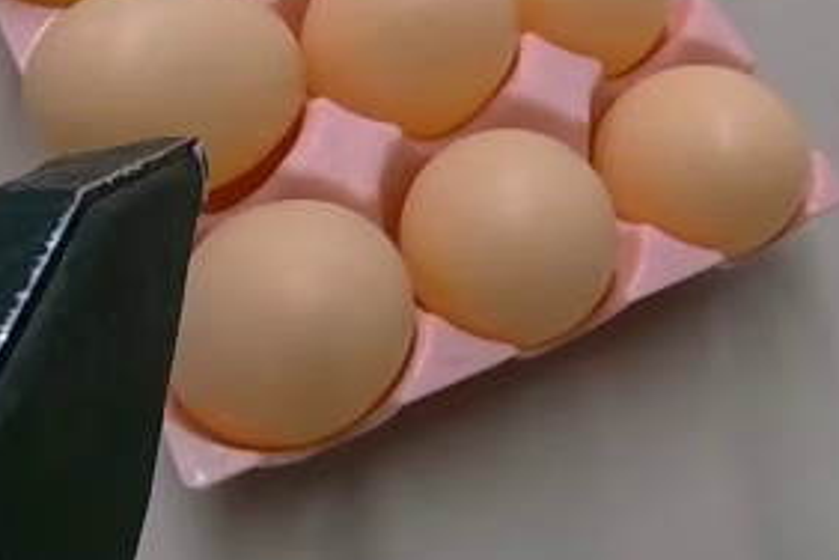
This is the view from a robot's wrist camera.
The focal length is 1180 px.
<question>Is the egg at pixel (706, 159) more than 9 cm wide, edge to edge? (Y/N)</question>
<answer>N</answer>
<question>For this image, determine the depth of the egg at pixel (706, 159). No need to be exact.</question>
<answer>Somewhere near 22 cm.</answer>
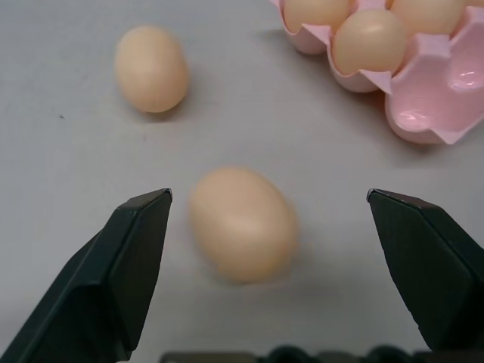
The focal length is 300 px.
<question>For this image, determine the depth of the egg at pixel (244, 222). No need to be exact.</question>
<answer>Somewhere near 10 cm.</answer>
